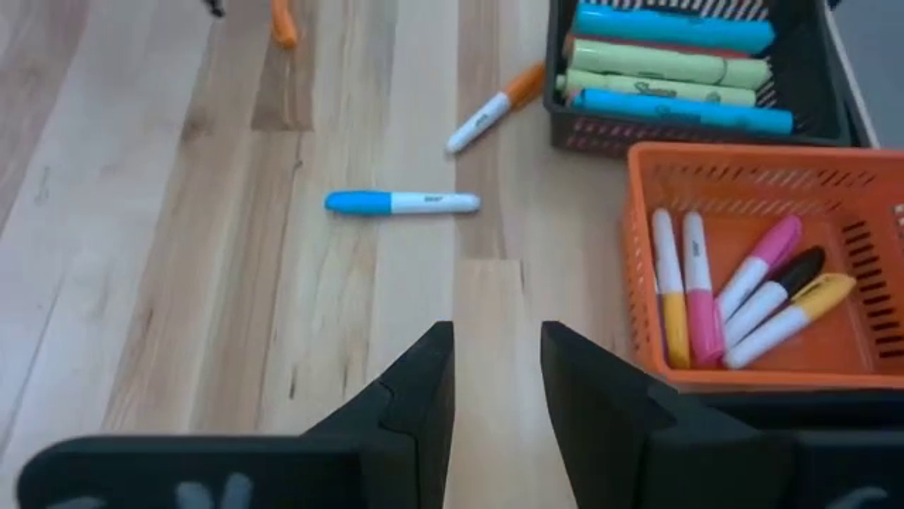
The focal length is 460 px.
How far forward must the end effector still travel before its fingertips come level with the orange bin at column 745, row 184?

0.145 m.

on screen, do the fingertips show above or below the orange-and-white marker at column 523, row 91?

Below.

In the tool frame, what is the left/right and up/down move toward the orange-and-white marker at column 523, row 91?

Right by 0.033 m, up by 0.051 m.

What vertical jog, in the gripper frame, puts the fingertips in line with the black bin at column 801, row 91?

Up by 0.052 m.

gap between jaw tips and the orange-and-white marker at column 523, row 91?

0.223 m.

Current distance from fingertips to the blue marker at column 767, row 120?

0.237 m.

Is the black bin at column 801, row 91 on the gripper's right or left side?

Right.

